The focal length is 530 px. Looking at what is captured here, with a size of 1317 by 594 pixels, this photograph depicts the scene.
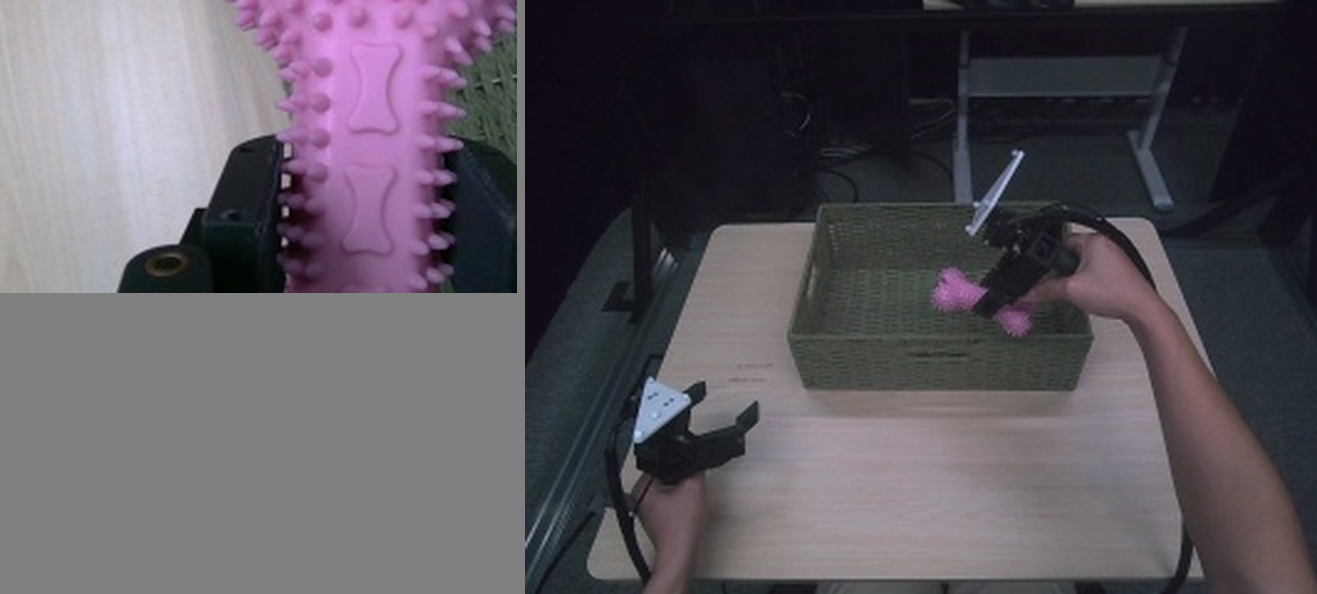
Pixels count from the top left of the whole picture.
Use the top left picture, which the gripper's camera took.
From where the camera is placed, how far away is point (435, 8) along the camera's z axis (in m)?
0.074

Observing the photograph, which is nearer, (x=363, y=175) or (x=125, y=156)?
(x=363, y=175)

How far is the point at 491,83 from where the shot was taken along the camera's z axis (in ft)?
0.859

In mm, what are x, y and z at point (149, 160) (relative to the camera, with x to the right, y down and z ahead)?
(-58, 8, 294)

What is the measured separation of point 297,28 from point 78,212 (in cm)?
24.7

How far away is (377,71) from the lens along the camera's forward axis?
7.5 centimetres

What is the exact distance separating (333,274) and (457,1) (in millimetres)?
44

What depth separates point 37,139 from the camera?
30.8 centimetres

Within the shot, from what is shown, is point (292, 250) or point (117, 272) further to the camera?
point (117, 272)

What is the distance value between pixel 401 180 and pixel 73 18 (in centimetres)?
28.3

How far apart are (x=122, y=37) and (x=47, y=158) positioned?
8.0cm

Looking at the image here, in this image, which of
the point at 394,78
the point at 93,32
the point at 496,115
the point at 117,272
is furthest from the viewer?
the point at 93,32

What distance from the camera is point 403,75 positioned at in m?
0.075

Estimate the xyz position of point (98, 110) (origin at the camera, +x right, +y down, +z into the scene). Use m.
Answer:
(-0.088, -0.020, 0.304)

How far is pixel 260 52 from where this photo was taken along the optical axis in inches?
11.43

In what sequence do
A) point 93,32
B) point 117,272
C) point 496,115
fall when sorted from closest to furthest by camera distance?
1. point 496,115
2. point 117,272
3. point 93,32

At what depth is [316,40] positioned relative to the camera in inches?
3.07

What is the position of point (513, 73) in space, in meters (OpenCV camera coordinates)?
(0.132, -0.038, 0.260)

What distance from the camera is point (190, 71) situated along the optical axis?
0.297m

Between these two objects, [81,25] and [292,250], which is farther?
[81,25]

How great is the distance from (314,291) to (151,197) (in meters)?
0.223

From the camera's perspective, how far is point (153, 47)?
0.303 m

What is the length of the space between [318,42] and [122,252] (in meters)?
0.238
